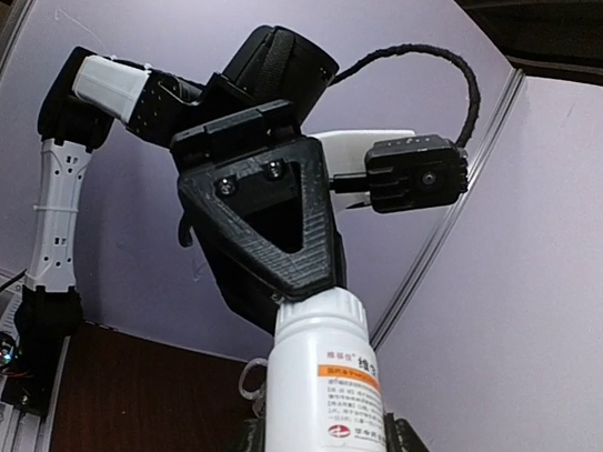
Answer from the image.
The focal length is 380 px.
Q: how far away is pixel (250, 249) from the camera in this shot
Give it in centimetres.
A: Roughly 12.6 centimetres.
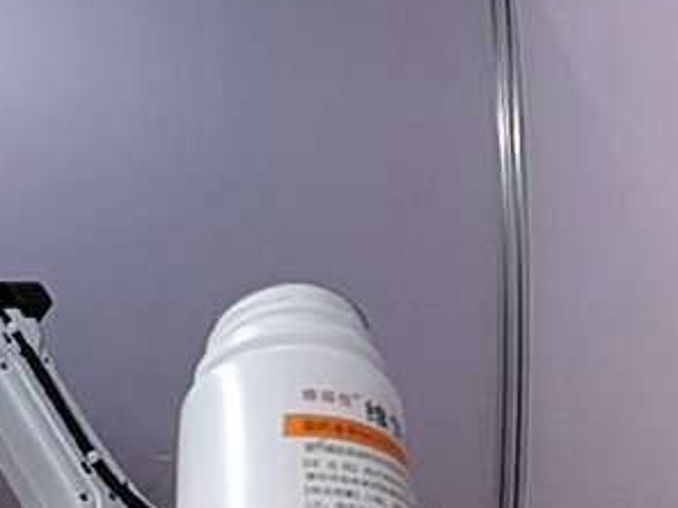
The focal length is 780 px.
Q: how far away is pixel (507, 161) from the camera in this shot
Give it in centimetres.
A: Roughly 106.7 centimetres.
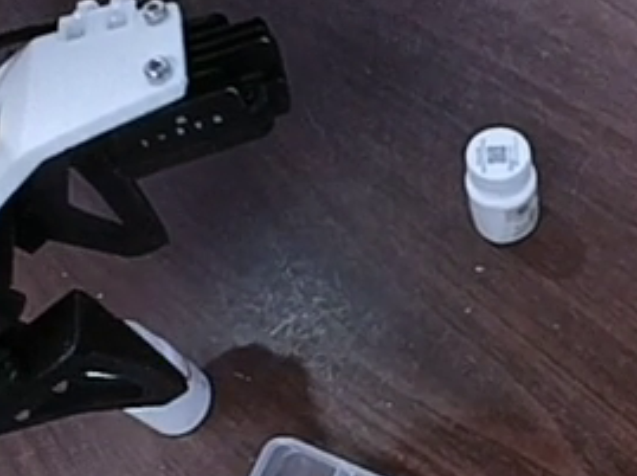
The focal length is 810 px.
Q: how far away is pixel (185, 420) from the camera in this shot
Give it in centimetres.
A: Roughly 33.6 centimetres.
